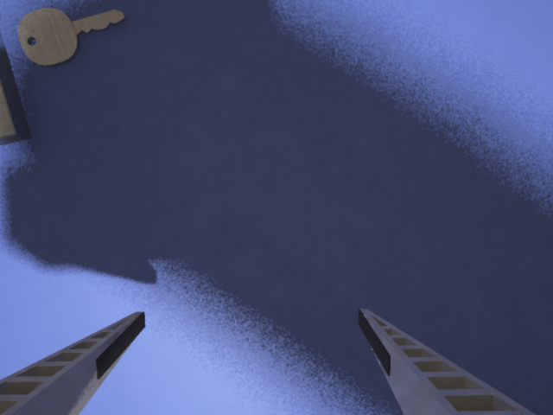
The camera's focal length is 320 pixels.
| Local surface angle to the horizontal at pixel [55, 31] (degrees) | 0 |
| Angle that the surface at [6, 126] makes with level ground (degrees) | 0 |
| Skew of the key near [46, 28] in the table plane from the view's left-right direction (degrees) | 18 |
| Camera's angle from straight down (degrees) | 5 |
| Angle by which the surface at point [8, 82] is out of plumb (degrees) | 0 |
